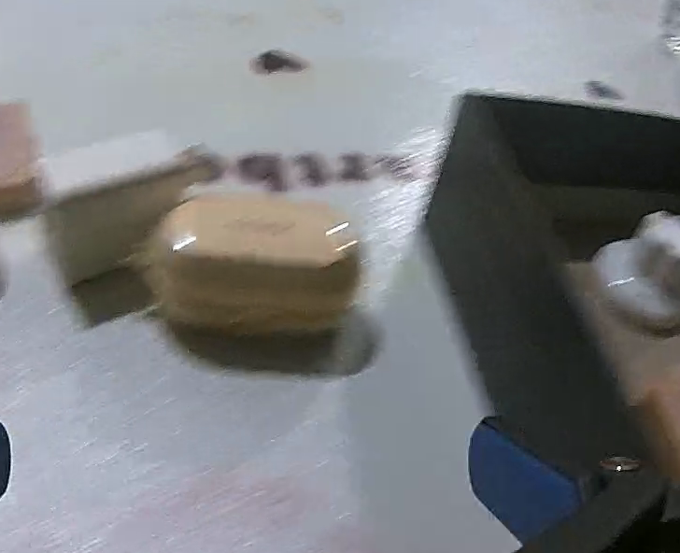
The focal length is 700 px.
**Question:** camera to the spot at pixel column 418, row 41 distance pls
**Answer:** I'd say 0.444 meters.

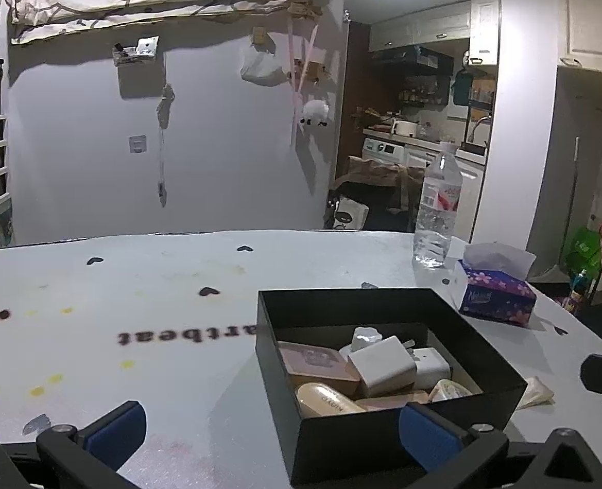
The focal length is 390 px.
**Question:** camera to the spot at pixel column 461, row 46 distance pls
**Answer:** I'd say 2.303 meters.

